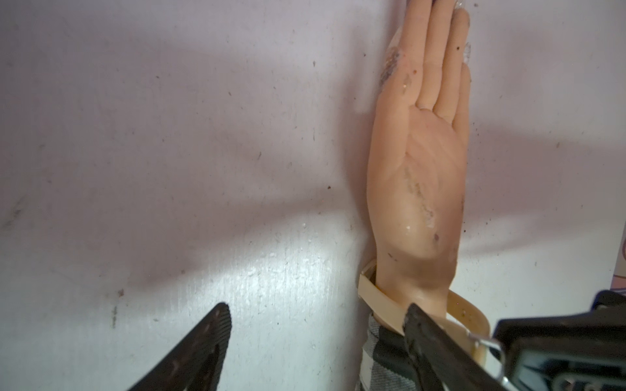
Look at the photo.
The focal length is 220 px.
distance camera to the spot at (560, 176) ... 26.0 cm
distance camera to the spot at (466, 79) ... 14.9 cm
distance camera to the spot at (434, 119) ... 13.5 cm
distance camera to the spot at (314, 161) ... 12.8 cm
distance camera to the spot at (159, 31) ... 9.3 cm
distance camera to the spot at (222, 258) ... 11.7 cm
